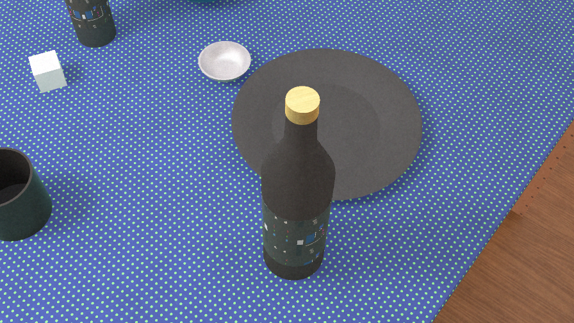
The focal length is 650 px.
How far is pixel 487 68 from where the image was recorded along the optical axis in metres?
0.994

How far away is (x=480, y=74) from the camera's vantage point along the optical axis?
986 millimetres

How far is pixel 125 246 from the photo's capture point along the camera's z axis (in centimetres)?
81.5

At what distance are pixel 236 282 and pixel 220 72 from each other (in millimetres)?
337

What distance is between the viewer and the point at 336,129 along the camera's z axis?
0.918 meters

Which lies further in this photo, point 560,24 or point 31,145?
point 560,24

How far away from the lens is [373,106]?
3.093 ft

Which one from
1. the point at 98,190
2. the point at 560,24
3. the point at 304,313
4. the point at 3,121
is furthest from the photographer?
the point at 560,24

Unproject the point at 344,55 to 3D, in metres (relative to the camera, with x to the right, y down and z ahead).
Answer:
(0.086, -0.159, 0.979)

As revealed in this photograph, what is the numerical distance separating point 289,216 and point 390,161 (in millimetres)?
261

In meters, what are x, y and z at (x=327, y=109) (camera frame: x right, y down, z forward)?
(0.058, -0.074, 0.938)

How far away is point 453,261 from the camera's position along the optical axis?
812mm

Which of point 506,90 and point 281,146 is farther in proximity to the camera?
point 506,90

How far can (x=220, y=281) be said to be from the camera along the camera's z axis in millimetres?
792

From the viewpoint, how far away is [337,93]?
956mm

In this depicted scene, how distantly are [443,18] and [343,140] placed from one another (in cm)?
30.2

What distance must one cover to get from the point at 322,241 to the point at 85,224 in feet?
1.021
